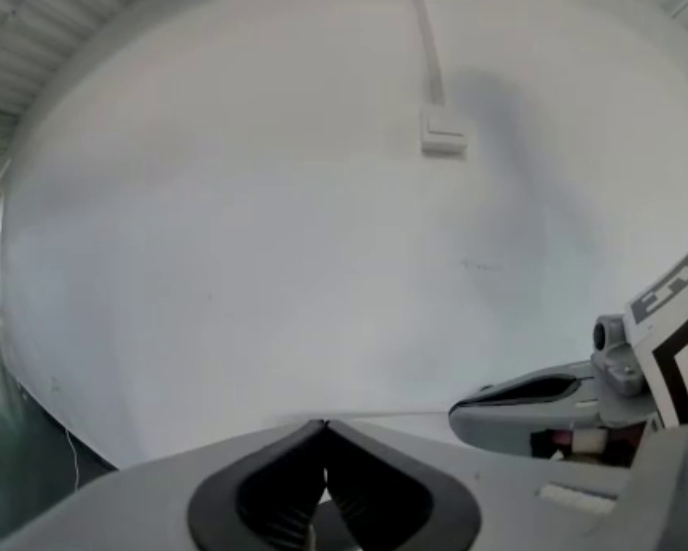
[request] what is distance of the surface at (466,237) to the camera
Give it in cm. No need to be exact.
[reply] 46
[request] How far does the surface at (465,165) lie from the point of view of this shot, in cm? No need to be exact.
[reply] 45
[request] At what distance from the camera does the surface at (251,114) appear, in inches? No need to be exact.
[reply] 20
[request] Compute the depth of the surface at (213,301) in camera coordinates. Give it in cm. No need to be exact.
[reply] 53
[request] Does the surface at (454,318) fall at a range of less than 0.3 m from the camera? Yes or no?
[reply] No
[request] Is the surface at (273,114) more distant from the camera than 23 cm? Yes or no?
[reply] Yes
